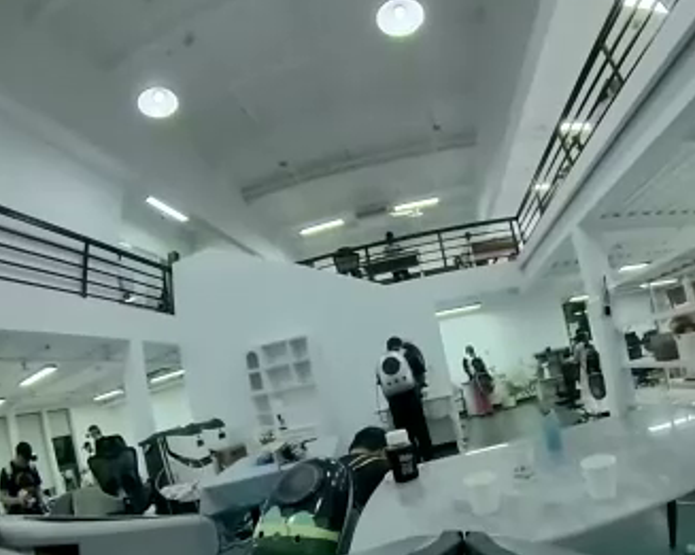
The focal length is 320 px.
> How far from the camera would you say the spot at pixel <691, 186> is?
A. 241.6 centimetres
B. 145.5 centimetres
A
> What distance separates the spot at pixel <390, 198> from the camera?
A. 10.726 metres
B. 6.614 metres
B
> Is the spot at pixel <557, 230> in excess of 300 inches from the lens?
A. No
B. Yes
A
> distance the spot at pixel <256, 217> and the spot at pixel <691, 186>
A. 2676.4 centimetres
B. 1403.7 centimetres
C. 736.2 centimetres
C
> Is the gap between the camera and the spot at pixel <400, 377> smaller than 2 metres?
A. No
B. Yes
A
